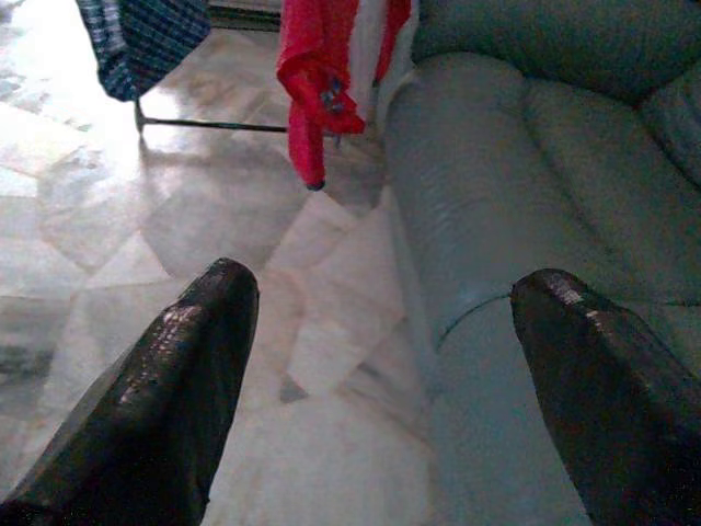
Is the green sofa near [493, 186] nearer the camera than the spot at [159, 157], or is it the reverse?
green sofa near [493, 186]

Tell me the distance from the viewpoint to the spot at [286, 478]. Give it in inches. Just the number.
28.5

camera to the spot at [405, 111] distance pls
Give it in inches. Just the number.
31.7

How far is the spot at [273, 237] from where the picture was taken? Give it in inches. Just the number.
41.6

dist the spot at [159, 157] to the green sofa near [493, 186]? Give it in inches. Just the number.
36.5

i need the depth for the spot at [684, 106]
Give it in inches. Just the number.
32.6

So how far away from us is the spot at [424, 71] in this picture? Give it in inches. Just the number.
32.2

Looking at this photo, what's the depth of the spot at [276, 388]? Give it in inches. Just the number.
32.1

